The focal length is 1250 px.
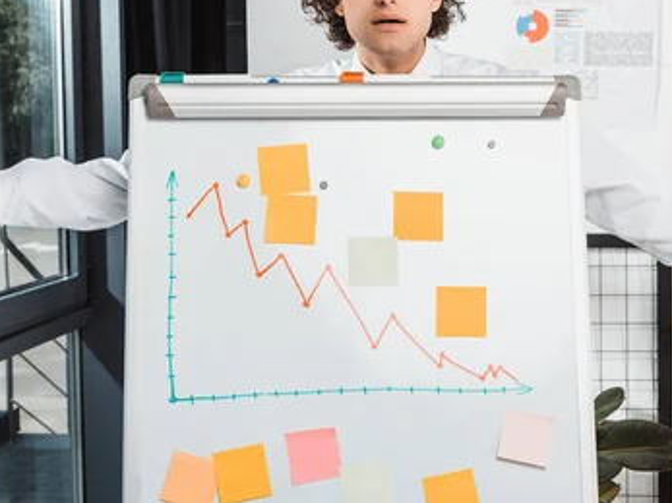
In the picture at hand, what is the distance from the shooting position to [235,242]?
1.75 m

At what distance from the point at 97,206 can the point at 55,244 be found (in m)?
0.91

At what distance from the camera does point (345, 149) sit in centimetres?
175

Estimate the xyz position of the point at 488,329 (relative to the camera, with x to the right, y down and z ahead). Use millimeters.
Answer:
(212, 109, 1733)

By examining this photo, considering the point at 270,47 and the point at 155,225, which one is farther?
the point at 270,47

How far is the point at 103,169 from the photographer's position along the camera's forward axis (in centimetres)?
202

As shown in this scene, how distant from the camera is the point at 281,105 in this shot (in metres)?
1.75

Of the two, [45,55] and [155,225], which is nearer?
[155,225]

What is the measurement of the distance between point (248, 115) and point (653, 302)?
178 centimetres

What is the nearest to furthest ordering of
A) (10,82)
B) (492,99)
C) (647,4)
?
(492,99), (10,82), (647,4)

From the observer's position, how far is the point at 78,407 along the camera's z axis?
302 centimetres

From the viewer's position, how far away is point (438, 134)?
1750 mm

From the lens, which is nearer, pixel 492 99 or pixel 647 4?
pixel 492 99

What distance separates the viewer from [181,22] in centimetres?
303

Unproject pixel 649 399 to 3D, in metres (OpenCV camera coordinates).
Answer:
(0.81, 0.38, 3.23)

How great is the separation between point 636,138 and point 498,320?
63.6 inches

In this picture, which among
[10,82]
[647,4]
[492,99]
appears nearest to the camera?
[492,99]

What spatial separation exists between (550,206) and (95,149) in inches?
58.7

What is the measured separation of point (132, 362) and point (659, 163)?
1.88 metres

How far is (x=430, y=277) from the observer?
1740 millimetres

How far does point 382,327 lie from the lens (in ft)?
5.70

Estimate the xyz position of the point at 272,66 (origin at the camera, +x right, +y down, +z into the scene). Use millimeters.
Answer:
(-171, -494, 3341)

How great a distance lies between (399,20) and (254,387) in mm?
666
